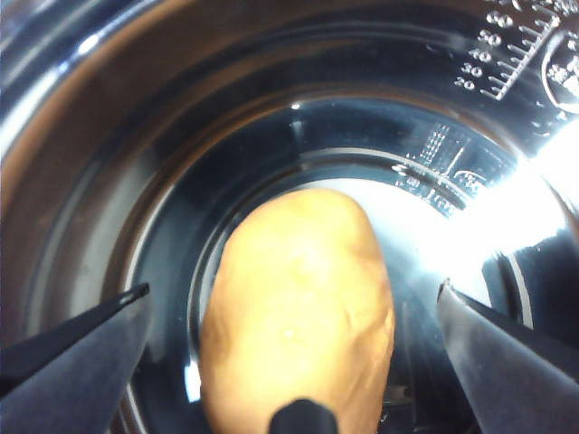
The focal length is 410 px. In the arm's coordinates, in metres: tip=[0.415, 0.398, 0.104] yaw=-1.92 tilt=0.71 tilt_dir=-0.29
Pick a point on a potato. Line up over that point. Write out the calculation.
Potato: pixel (298, 321)
Going straight down, the gripper lands at: (296, 294)
Error right in the image: about 0.002 m
Error up in the image: about -0.011 m
Image right, in the arm's axes = (cos(yaw), sin(yaw)) = (cos(-1.92), sin(-1.92)) = (-0.342, -0.940)
Image up, in the arm's axes = (-sin(yaw), cos(yaw)) = (0.940, -0.342)
Move = error right * image right + error up * image up = 0.002 * (-0.342, -0.940) + (-0.011) * (0.940, -0.342) = (-0.011, 0.002) m
Goal = tip + move = (0.415, 0.398) + (-0.011, 0.002) = (0.404, 0.400) m
Distance to move = sqrt((-0.011)^2 + 0.002^2) = 0.011 m
Lined up to begin with (within 0.02 m)? 0.011 < 0.02, so yes
